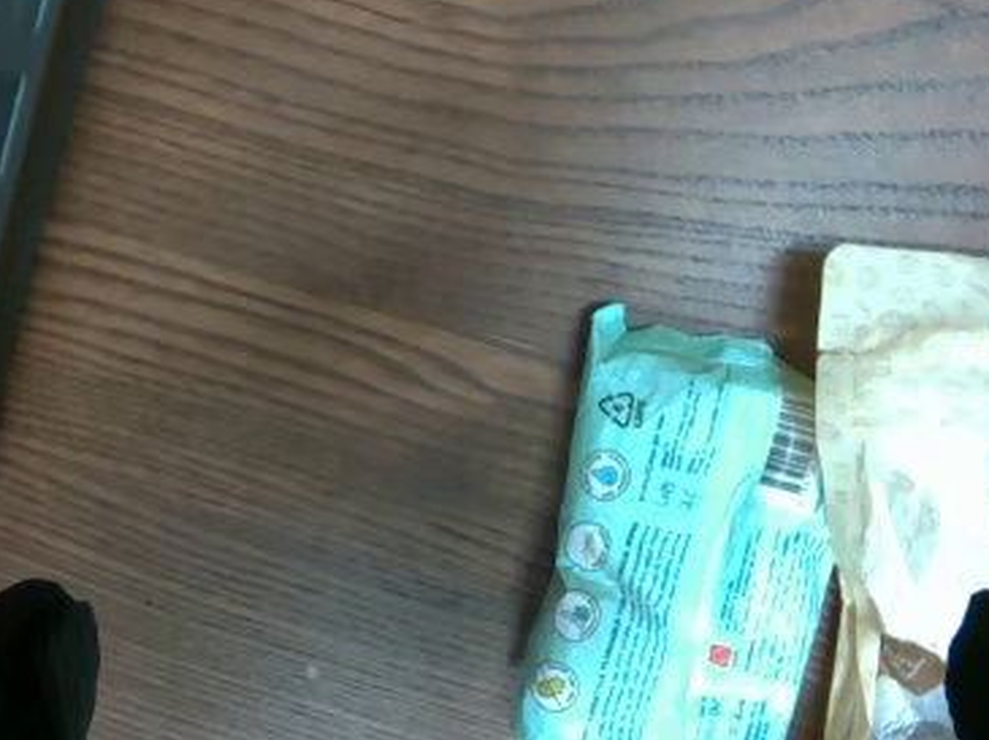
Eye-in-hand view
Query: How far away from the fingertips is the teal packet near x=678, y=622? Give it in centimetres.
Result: Around 14.5 centimetres.
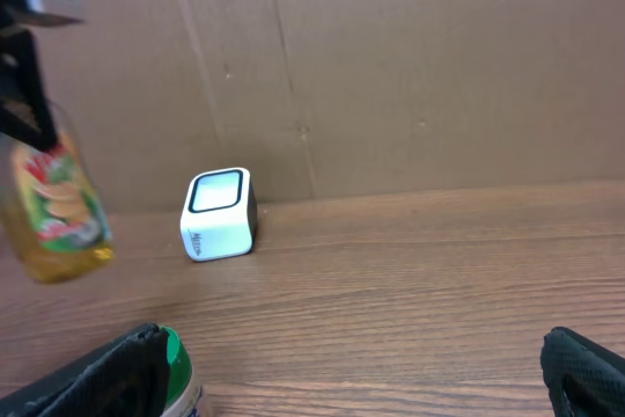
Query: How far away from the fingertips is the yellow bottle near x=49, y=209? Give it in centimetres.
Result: Around 29.3 centimetres.
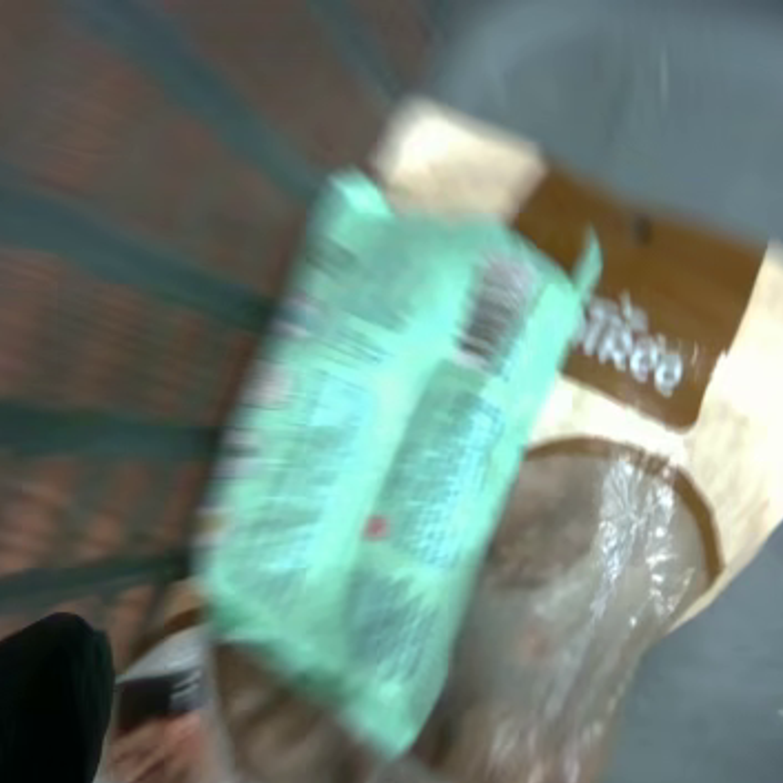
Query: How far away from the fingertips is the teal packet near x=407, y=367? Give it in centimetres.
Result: Around 9.2 centimetres.
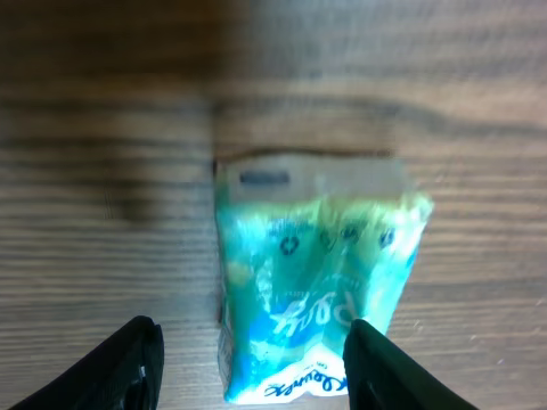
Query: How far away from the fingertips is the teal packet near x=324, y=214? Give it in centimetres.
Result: Around 3.8 centimetres.
